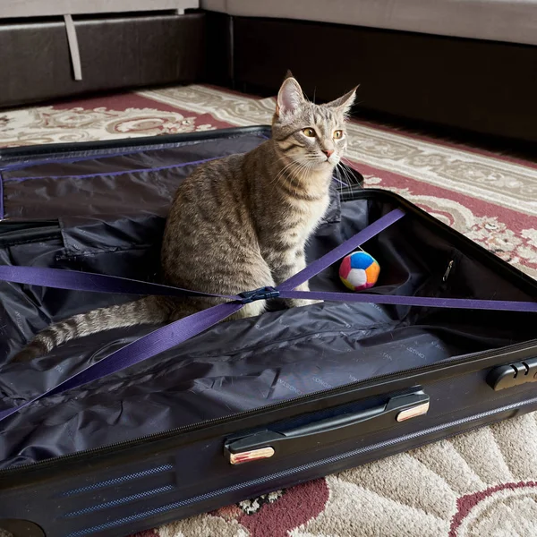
**Do you know how wide the tabby cat is, in inches?**
9.6 in.

**What's the colorful toy ball's width, in inches?**
2.3 in.

**How far does the suitcase side handle at x=326, y=430 extend at its longest, in inches?**
8.6 in.

**What depth does the camera see the colorful toy ball at, in inches?**
44.9 in.

**Tell me how far it is between the strap buckle at x=259, y=294 and the colorful toy ball at x=359, y=271. Give it in inches.**
7.6 in.

